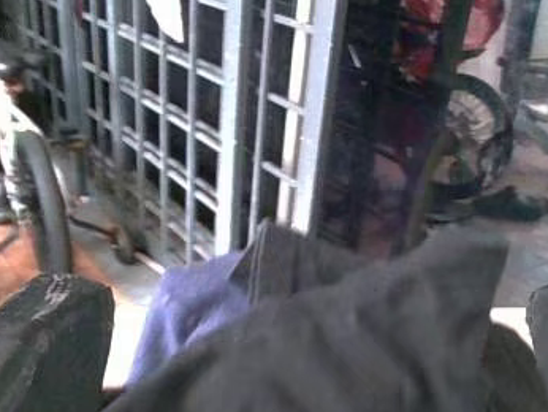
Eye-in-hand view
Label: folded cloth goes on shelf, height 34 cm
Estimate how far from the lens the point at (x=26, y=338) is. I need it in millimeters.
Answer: 72 mm
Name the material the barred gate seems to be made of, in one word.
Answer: Metal
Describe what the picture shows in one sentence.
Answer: Dark and bluish-purple fabric lies in the foreground, with a barred gate behind it and a wheel with a tyre and some red parts at the upper right.
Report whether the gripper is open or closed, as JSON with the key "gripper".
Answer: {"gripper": "open"}
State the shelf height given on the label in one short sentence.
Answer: The shelf height is 34 cm.
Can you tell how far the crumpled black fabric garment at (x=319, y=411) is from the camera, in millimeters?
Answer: 239 mm
